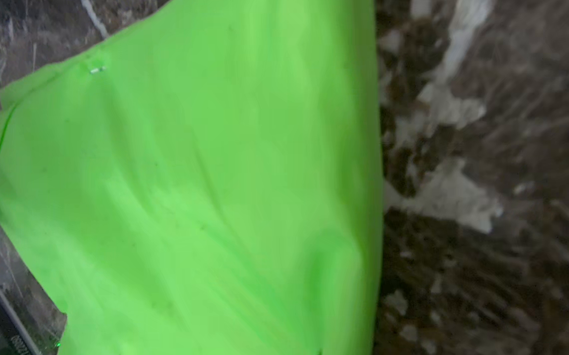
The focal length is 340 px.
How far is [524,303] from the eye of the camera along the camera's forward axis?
0.07m

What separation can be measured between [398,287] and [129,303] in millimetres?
123

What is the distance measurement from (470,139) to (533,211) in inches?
0.86

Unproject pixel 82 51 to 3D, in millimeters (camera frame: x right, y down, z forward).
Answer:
(-107, -63, 200)

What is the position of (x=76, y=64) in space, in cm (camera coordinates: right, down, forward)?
(-10.5, -5.4, 19.1)

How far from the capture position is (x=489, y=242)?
0.08 metres

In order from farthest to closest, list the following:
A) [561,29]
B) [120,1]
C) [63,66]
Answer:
1. [63,66]
2. [120,1]
3. [561,29]

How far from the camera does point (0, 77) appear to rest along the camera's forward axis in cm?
28.8

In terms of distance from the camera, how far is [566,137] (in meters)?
0.07

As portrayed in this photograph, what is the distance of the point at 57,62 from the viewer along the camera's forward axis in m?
0.22

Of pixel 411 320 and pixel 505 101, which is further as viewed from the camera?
pixel 411 320

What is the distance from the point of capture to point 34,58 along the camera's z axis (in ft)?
0.80

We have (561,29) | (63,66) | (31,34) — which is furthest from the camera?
(31,34)

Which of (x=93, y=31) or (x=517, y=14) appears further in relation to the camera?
(x=93, y=31)

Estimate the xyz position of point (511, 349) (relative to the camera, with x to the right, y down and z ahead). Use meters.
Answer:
(0.058, 0.041, 0.078)

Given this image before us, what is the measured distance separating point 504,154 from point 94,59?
0.598 ft

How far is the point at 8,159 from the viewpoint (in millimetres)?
238

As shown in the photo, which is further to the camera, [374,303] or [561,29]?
[374,303]

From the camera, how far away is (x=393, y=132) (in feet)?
0.30

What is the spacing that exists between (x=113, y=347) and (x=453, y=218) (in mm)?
177

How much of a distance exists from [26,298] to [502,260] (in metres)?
0.38

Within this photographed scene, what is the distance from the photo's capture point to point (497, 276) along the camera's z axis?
7.8 cm
